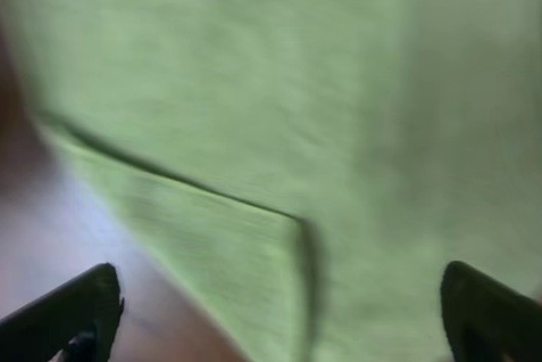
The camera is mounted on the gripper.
Q1. What offset, measured in the gripper's frame, separates the fingertips from the cloth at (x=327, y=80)?
[A] 3 cm right, 2 cm down, 15 cm forward [B] 3 cm left, 2 cm down, 15 cm forward [C] 3 cm left, 2 cm up, 15 cm forward [D] 3 cm right, 2 cm up, 15 cm forward
A1. D

